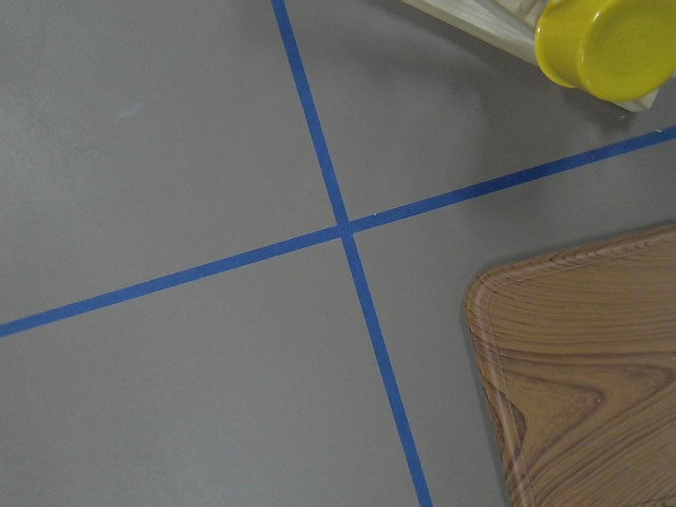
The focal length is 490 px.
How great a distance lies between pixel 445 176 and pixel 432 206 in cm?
2.6

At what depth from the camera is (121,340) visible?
40.9cm

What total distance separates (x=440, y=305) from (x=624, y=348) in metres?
0.147

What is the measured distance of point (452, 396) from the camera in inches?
15.90

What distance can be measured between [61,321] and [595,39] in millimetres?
445

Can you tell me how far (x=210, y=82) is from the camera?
406 millimetres

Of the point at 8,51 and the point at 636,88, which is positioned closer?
the point at 636,88

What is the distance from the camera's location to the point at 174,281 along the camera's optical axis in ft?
1.338

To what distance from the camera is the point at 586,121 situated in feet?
1.315

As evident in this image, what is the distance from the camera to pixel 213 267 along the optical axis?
16.03 inches

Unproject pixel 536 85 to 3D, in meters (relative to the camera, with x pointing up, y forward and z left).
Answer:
(0.140, 0.401, -0.162)

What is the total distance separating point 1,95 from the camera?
409mm

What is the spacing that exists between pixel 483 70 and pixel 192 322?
318mm

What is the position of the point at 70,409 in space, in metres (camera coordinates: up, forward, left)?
(-0.129, 0.410, 0.225)

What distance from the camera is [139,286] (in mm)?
408

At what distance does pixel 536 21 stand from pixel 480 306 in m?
0.215

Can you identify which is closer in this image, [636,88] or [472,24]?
[636,88]

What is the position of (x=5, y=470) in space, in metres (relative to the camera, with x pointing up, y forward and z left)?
(-0.182, 0.412, 0.281)

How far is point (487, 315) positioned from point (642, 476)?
18.0 centimetres

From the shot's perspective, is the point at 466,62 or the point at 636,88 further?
the point at 466,62

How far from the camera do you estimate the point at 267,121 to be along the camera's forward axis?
40.5cm
